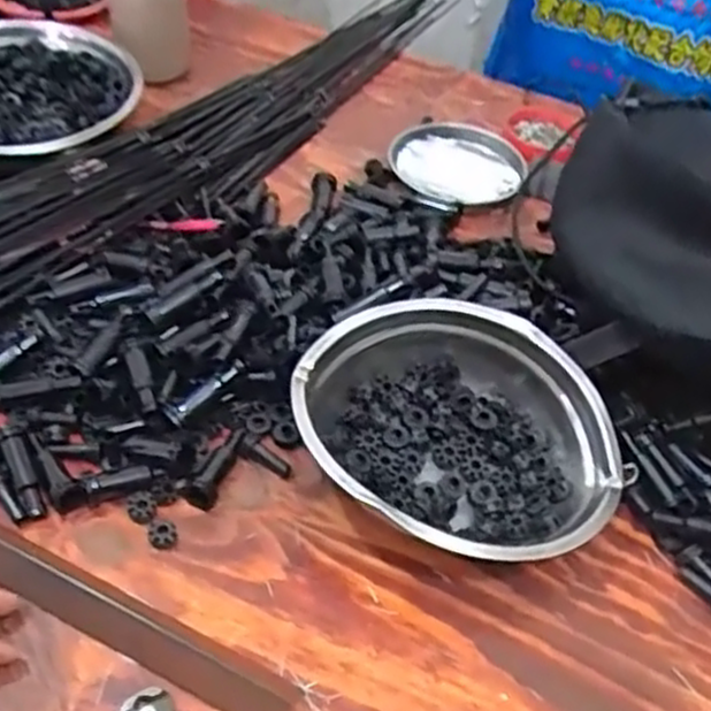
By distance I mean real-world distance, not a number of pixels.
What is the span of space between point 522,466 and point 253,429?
0.20 meters

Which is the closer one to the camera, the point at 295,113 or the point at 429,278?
the point at 429,278

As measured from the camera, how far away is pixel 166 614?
0.51m

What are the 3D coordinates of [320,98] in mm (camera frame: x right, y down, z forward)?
(-41, -284, 983)

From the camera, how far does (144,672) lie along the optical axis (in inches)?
18.93

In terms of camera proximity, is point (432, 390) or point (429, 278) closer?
point (432, 390)

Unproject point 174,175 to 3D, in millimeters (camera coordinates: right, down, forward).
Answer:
(-162, -158, 763)

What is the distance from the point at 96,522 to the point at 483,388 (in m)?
0.30

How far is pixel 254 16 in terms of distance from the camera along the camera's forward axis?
1.12 metres

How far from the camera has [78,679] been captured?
47.5 centimetres

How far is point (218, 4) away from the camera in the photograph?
114.5 centimetres

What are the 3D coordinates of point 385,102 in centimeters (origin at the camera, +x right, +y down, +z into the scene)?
(3.3, -28.3, 100.5)

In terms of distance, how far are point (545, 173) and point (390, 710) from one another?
58.0 centimetres

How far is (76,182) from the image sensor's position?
0.74m

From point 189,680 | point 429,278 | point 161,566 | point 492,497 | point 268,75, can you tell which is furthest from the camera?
point 268,75

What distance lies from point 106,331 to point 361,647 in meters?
0.30

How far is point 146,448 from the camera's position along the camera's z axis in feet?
1.91

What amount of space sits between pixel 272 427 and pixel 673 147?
1.160 ft

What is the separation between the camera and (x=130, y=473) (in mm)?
568

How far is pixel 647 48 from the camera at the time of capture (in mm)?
1635

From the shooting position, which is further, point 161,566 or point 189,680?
point 161,566

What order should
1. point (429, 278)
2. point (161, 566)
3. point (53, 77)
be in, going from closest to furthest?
point (161, 566) → point (429, 278) → point (53, 77)

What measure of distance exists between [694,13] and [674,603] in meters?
1.33
